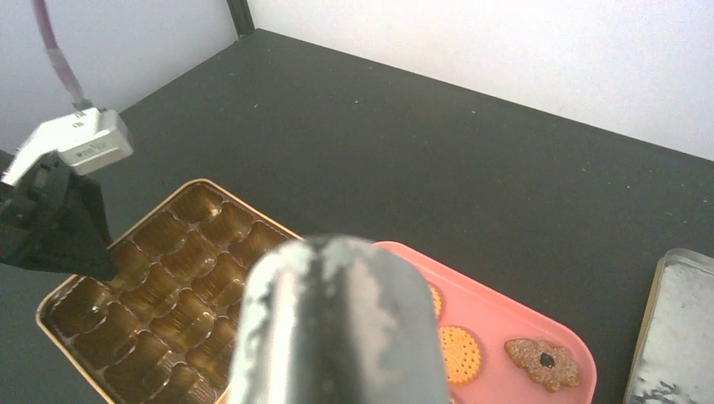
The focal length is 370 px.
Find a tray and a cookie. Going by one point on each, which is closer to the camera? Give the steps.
Tray: at (140, 328), depth ~ 32.0 cm
Cookie: at (549, 365), depth ~ 28.5 cm
Depths: 28.5 < 32.0
Closer to the camera: cookie
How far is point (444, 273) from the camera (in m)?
0.35
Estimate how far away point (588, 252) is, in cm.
35.8
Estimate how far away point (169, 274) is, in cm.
34.9
